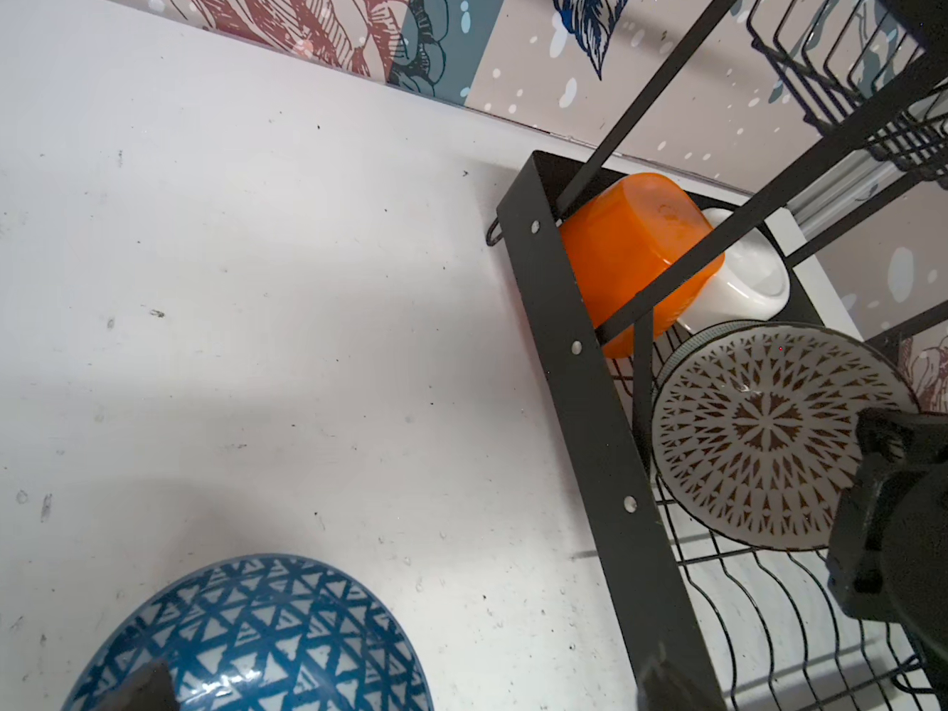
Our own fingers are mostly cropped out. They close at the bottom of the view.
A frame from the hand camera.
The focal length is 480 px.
### Approach-axis distance from fingertips to the dish rack seen at column 596, row 401, please. I need it in meters.
Around 0.201 m.

### The dish rack seen at column 596, row 401, relative to the gripper: left side or right side?
Right.

